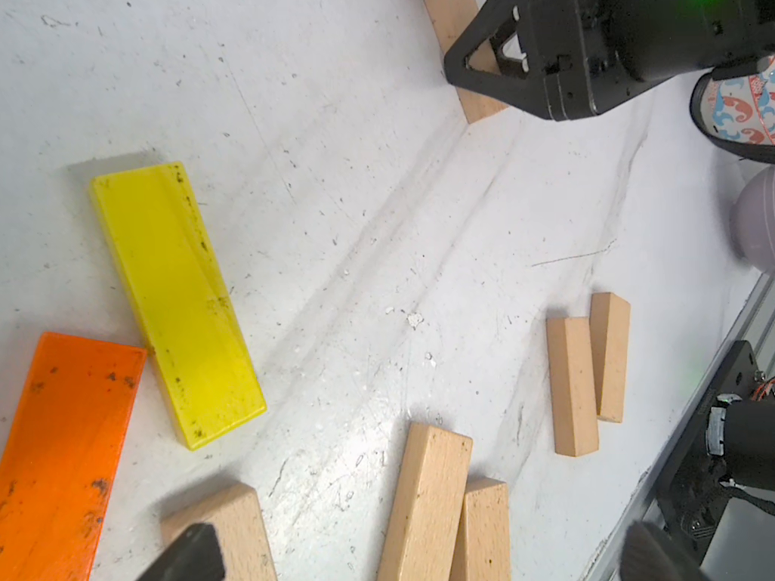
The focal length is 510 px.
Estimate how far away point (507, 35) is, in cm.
26.5
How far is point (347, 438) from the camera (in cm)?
21.9
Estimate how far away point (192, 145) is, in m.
0.193
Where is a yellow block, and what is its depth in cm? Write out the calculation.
Location: (146, 202)
Endpoints: (134, 170), (226, 432)
Span in pixels = √((226 − 134)² + (432 − 170)²) = 278 px
Actual span ≈ 8.8 cm
Depth = focal length × actual span / span in pixels = 510 × 8.8 / 278 = 16.1 cm
